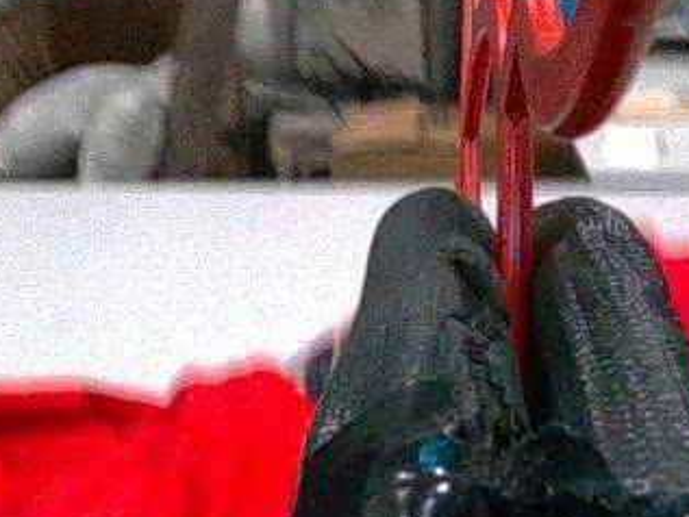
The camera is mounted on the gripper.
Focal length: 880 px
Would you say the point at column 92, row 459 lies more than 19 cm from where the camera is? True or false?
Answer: true
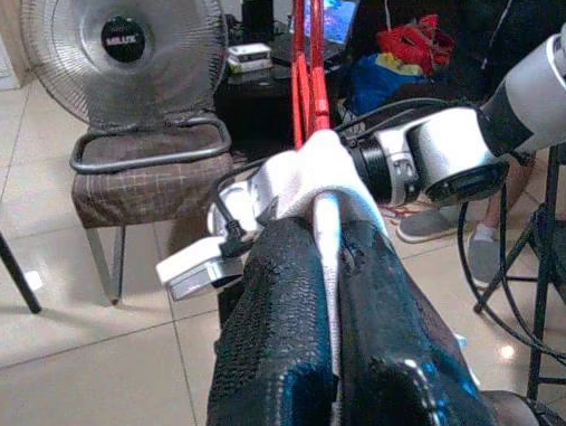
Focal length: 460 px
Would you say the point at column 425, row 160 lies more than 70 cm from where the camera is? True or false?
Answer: false
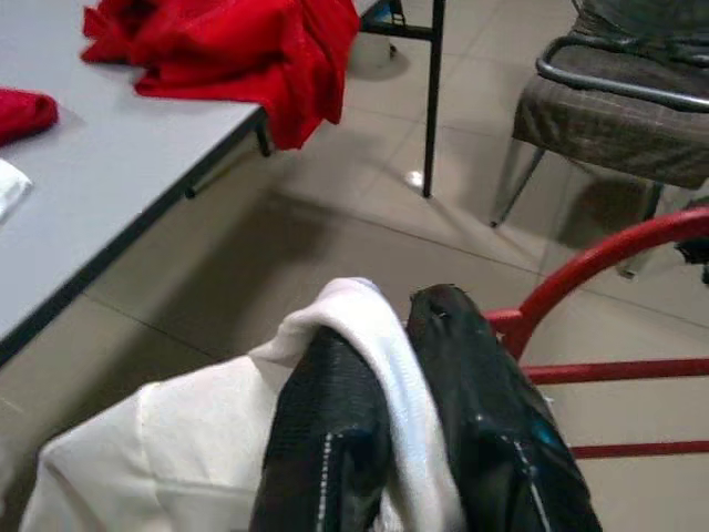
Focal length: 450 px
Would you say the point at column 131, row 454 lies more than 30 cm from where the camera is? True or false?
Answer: false
